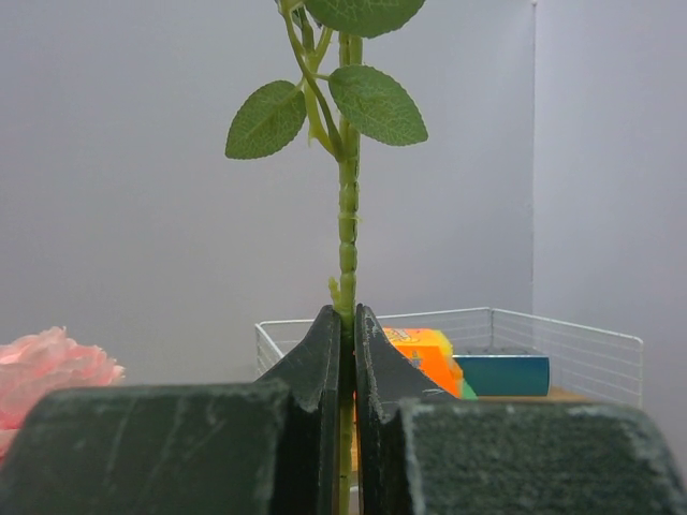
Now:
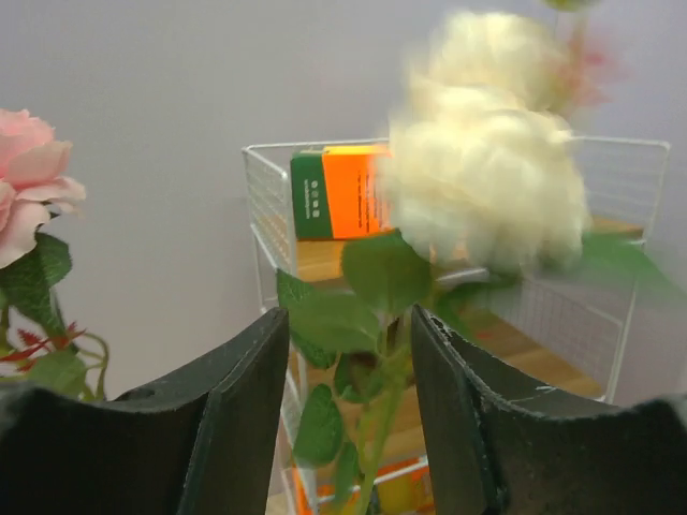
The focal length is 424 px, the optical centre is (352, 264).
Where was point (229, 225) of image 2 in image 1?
hidden
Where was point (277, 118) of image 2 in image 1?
[288, 294]
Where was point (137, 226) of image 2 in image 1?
hidden
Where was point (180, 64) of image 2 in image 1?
[208, 249]
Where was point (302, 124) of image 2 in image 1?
[310, 300]
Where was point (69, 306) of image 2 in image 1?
hidden
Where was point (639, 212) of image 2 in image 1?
[628, 394]
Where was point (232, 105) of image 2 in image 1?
[249, 283]
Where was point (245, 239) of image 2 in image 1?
hidden
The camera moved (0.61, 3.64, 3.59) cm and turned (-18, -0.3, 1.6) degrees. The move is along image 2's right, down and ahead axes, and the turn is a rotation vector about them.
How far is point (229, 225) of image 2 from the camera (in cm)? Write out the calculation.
Match in image 1: hidden, so can't triangulate
Depth by eye ≈ 45.9 cm
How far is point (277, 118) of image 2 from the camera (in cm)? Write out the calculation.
Match in image 1: (288, 294)
Lens distortion: small
Corrected for the turn = (288, 294) rotated by (18, 0.3, -1.6) degrees = (288, 161)
Disparity in y = 161 − 118 = 43 px
Pixels from centre = 161 − 264 = -103 px
Depth = (focal length × move down − pixels from centre × move ahead) ÷ disparity = (424 × 3.64 − (-103) × 3.59) ÷ 43 = (1543.36 − (-369.77)) ÷ 43 = 1913.13 ÷ 43 = 44.5 cm
